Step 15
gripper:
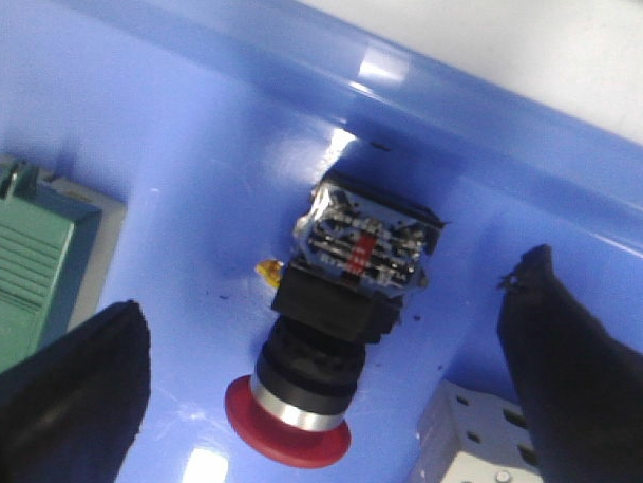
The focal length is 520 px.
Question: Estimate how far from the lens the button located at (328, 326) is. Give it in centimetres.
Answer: 13.7 centimeters, roughly.

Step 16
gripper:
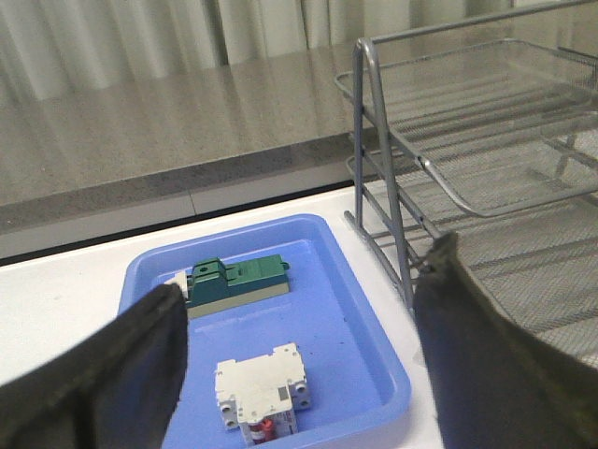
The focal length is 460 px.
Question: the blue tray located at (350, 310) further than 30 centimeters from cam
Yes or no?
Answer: yes

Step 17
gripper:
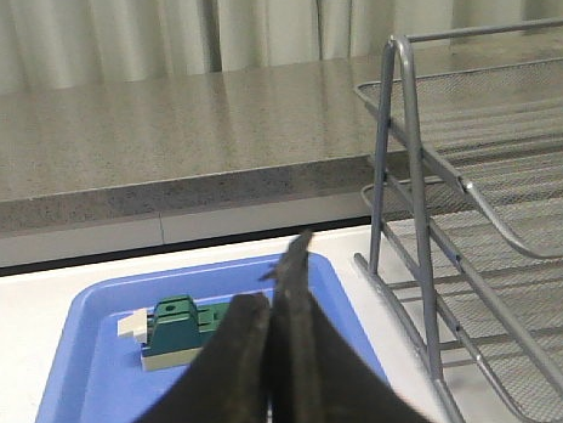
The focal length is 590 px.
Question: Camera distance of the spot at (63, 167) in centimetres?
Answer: Its depth is about 76.4 centimeters.

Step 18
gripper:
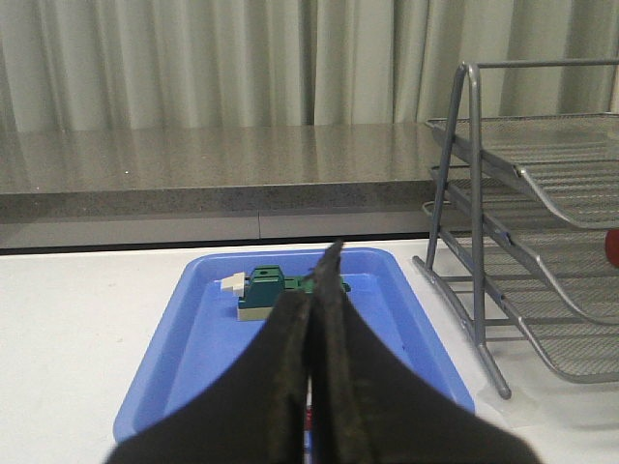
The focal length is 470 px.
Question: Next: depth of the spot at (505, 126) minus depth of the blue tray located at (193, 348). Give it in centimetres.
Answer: The spot at (505, 126) is 17.1 centimeters farther back.

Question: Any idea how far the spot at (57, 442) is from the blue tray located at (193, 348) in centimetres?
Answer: The distance is about 13.8 centimeters.

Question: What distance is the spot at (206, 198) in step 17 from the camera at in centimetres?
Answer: Somewhere near 71.5 centimeters.

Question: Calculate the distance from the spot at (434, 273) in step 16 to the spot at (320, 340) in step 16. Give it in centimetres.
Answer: roughly 38.1 centimeters

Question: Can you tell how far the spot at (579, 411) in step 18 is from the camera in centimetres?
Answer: 38.6 centimeters from the camera.

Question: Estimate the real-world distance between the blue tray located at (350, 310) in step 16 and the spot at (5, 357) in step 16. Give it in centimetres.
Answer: It comes to 39.0 centimeters.

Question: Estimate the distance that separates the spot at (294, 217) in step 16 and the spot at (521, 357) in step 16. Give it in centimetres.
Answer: 55.2 centimeters or so.

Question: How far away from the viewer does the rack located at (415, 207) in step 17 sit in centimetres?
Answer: Somewhere near 45.3 centimeters.

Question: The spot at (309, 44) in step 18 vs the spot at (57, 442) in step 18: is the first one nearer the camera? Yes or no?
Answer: no

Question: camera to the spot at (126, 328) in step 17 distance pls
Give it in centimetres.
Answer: About 52.2 centimeters.

